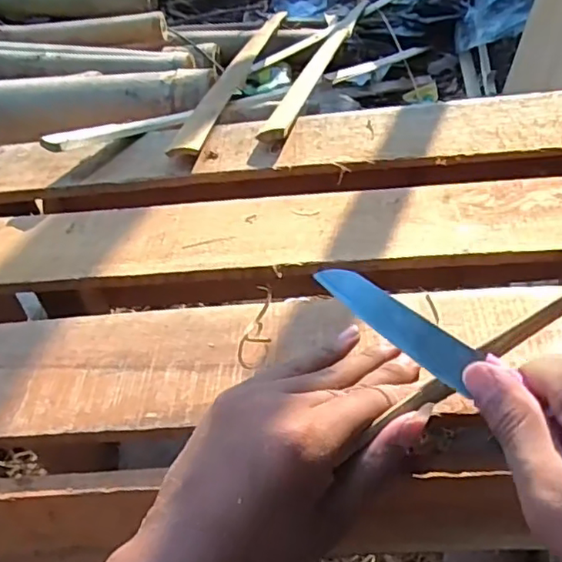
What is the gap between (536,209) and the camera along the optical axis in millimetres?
414

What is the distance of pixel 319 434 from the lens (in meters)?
0.24

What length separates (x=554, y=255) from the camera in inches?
14.83

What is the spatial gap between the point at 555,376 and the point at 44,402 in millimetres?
258

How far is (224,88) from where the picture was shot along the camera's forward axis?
649 mm

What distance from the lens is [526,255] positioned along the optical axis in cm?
38.1

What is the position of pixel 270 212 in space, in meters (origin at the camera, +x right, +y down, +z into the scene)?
(-0.008, -0.052, 0.451)

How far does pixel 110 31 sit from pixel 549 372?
3.932 feet

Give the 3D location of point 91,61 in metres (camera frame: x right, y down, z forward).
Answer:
(-0.335, -0.387, 1.054)

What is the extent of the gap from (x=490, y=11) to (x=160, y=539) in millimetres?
1235

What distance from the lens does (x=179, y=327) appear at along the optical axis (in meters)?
0.36

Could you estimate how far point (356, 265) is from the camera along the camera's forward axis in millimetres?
391

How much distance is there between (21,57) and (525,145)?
0.91 metres

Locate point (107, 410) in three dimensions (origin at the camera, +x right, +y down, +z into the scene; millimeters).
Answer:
(-93, 69, 318)

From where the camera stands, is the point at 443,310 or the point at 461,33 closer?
the point at 443,310

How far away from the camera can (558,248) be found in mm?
380

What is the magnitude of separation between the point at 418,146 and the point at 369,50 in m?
0.81

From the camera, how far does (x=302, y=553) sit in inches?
10.20

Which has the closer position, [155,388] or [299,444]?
[299,444]

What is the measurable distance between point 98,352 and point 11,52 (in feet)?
2.95

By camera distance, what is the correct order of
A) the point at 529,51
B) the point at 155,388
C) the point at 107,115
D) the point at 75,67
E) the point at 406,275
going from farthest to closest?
the point at 75,67, the point at 529,51, the point at 107,115, the point at 406,275, the point at 155,388

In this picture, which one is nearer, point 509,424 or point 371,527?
point 509,424

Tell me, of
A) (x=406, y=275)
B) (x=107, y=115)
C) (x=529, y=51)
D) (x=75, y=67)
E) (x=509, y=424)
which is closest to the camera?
(x=509, y=424)
